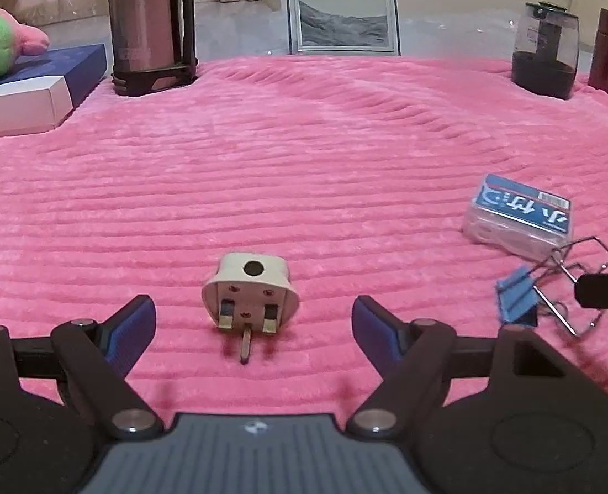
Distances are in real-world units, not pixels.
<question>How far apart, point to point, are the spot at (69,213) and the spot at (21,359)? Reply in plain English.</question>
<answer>Going straight from the spot at (69,213) to the spot at (21,359) covers 25.2 centimeters.</answer>
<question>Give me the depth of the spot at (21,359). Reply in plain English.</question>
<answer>Looking through the camera, the spot at (21,359) is about 7.9 centimeters away.</answer>
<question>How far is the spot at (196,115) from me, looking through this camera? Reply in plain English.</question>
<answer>The depth at the spot at (196,115) is 45.0 centimeters.</answer>
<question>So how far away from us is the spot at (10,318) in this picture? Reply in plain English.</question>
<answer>The camera is separated from the spot at (10,318) by 20.5 centimeters.</answer>
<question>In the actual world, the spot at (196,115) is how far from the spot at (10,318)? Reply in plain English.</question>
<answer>The distance of the spot at (196,115) from the spot at (10,318) is about 32.2 centimeters.</answer>
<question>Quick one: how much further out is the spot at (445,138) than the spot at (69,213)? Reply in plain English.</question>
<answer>The distance from the camera to the spot at (445,138) minus the distance to the spot at (69,213) comes out to 11.4 centimeters.</answer>
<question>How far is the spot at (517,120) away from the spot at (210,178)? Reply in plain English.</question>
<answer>Going straight from the spot at (517,120) to the spot at (210,178) covers 38.7 centimeters.</answer>
